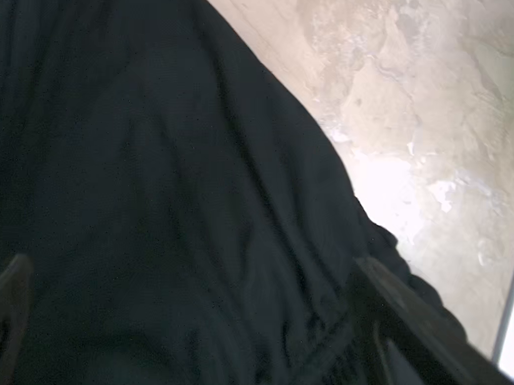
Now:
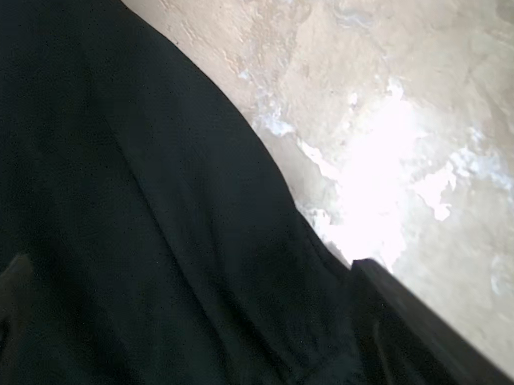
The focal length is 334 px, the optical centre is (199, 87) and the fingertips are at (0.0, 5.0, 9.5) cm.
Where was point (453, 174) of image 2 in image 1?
[454, 182]
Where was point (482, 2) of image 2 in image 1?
[472, 75]
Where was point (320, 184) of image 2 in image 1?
[365, 176]
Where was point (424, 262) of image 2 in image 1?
[434, 239]
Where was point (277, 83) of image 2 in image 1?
[339, 107]
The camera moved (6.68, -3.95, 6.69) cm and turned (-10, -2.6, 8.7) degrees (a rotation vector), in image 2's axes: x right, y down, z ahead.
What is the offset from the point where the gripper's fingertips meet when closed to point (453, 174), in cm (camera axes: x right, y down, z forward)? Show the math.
In image 1: (454, 182)
Lens distortion: small
With the camera's turn undone = (454, 182) rotated by (10, 2.6, -8.7) degrees = (480, 83)
Parallax in y = 83 - 174 = -91 px
Pixels from centre = 83 - 87 = -4 px
Depth = (focal length * move down - pixels from centre * move ahead) / parallax = (334 * (-3.95) - (-4) * 6.69) / (-91) = (-1319.3 - (-26.76)) / (-91) = -1292.54 / (-91) = 14.2 cm
Right of the camera: about 10.9 cm
Down from the camera: about 3.5 cm
From the fingertips = (right, down, depth) - fingertips = (10.9, 3.5, 14.2) - (0.0, 5.0, 9.5) = (10.9, -1.5, 4.7) cm
If I closed now, would that point be between the fingertips? no
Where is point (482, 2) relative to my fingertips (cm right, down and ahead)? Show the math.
In image 1: (472, 75)
Lens distortion: small, but non-square pixels can throw off triangulation
Estimated depth: about 14.1 cm
Right of the camera: about 12.0 cm
Down from the camera: about -3.4 cm
From the fingertips = (right, down, depth) - fingertips = (12.0, -3.4, 14.1) - (0.0, 5.0, 9.5) = (12.0, -8.4, 4.6) cm
If I closed now, would that point be between the fingertips? no
